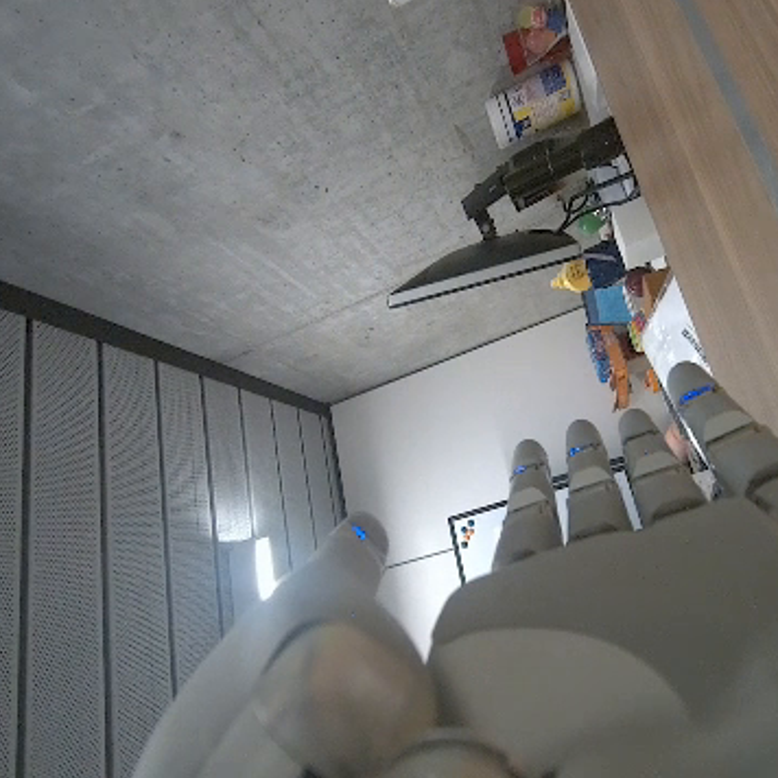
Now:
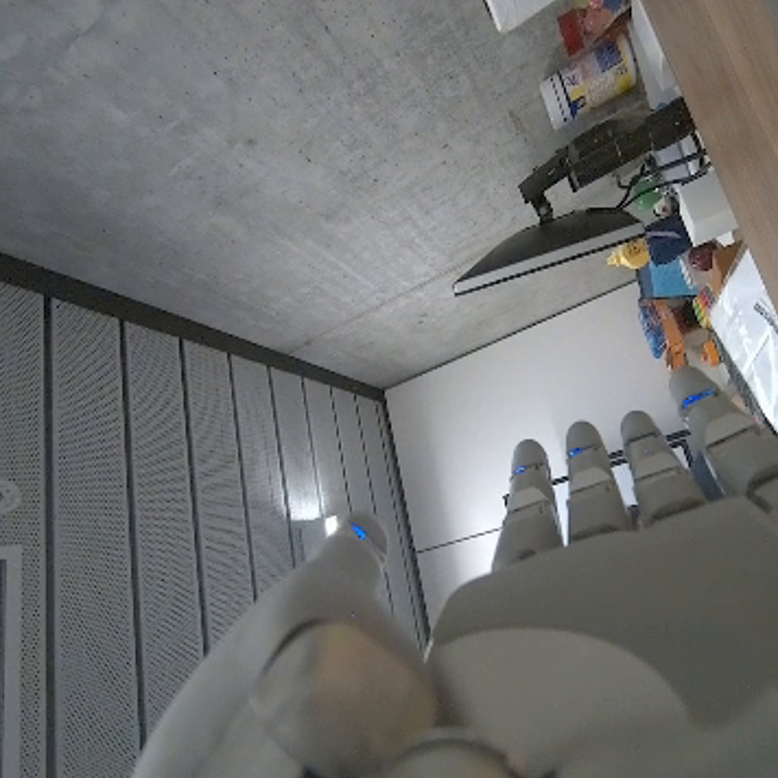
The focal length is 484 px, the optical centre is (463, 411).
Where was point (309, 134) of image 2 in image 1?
[243, 132]
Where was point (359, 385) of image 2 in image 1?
[303, 400]
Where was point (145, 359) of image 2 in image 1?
[55, 362]
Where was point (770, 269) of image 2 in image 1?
[691, 292]
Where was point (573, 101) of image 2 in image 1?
[518, 122]
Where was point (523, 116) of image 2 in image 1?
[470, 133]
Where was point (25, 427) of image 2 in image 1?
out of view
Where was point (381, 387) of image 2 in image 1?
[326, 403]
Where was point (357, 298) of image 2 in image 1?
[299, 308]
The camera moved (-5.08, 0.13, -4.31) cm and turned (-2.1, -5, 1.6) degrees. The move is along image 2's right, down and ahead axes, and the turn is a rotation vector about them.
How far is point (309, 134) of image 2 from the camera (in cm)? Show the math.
In image 1: (243, 132)
Lens distortion: small, but non-square pixels can throw off triangulation
Depth by eye ≈ 118.0 cm
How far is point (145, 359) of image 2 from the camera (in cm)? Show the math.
In image 1: (55, 362)
Lens distortion: small
Corrected for the turn = (55, 362) rotated by (2.1, 5, -1.6) degrees = (120, 358)
Disparity in x = 120 − 145 = -25 px
Pixels from centre = 120 − 463 = -343 px
Depth = (focal length × move right − pixels from centre × move ahead) / disparity = (484 × (-5.08) − (-343) × (-4.31)) / (-25) = (-2458.72 − 1478.33) / (-25) = -3937.05 / (-25) = 157.5 cm
